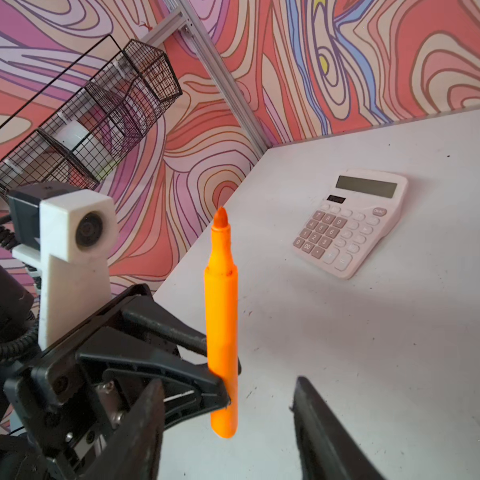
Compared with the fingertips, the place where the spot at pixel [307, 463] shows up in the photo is lower.
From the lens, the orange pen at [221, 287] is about 0.110 m away.
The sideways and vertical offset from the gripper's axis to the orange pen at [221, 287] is 0.001 m to the right and 0.021 m up.
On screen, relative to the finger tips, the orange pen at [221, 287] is higher.
